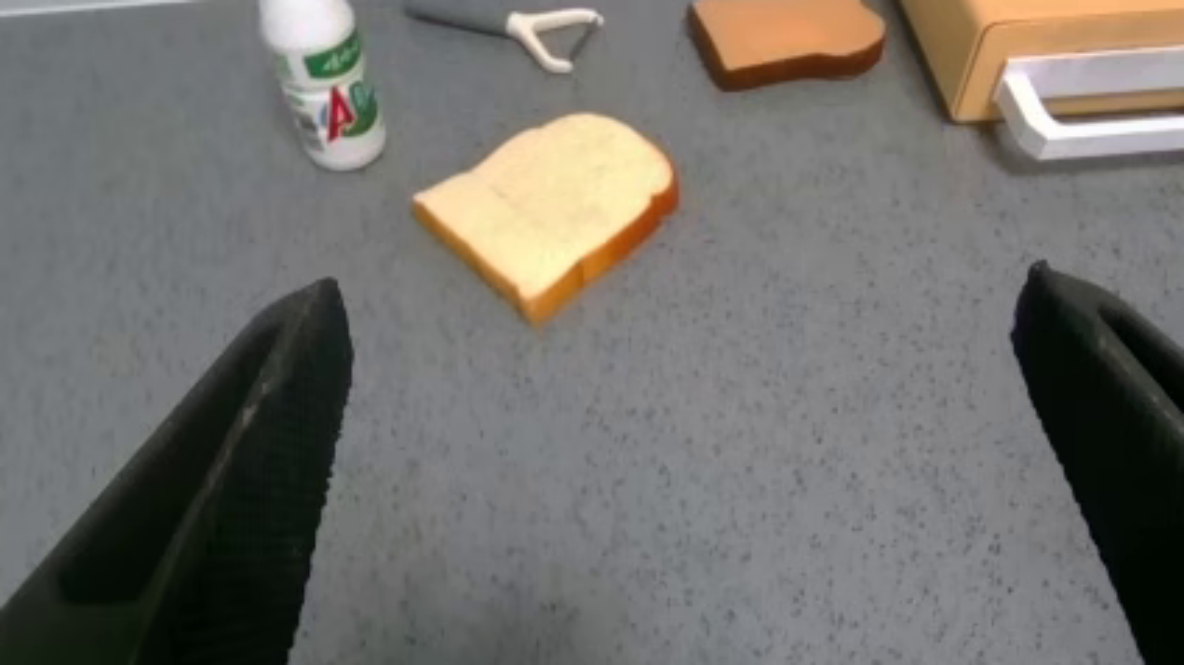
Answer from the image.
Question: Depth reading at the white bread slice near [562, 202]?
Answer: Its depth is about 51.4 centimetres.

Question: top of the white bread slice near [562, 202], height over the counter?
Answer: Its top is 2.1 centimetres up.

